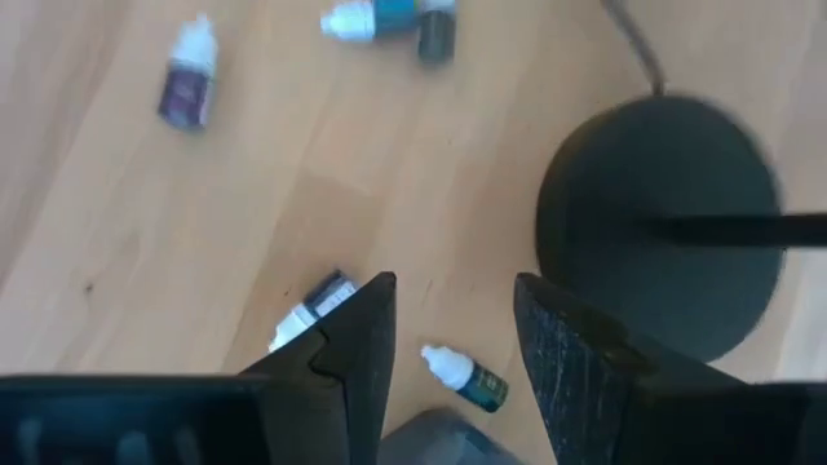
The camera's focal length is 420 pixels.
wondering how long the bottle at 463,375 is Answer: ~5.0 centimeters
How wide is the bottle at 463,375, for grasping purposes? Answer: ~1.7 centimeters
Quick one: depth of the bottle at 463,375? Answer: ~21.1 centimeters
